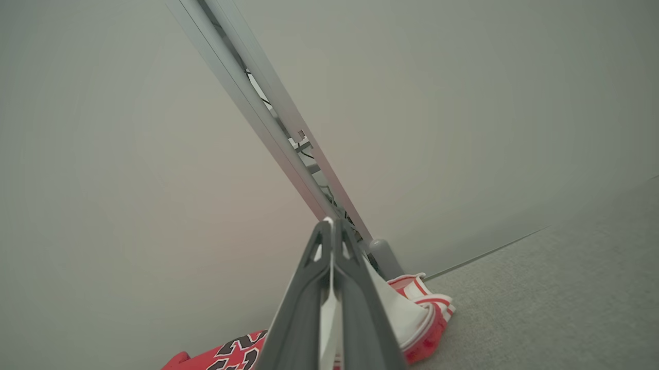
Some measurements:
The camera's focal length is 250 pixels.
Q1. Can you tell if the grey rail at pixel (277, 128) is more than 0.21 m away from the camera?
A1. yes

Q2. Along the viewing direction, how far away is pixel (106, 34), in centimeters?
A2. approximately 32.9 cm

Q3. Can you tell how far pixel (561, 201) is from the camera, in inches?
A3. approximately 18.0 in

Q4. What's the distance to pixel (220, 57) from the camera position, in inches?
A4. approximately 13.8 in

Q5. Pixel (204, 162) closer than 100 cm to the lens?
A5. yes

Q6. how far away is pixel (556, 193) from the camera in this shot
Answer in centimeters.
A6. approximately 45.2 cm

